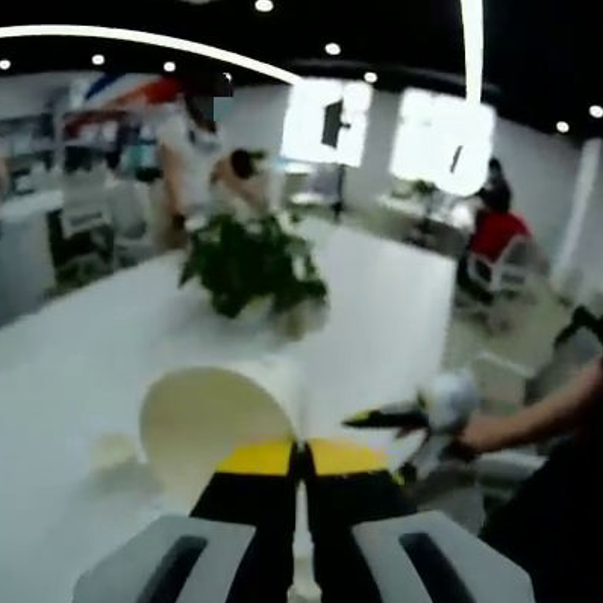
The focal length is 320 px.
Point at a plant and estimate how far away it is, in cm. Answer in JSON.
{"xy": [244, 261], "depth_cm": 81.2}
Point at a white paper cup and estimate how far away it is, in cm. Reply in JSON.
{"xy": [203, 412], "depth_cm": 11.5}
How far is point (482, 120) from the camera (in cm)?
399.7
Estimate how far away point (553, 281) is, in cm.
388.1
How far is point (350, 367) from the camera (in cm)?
85.0
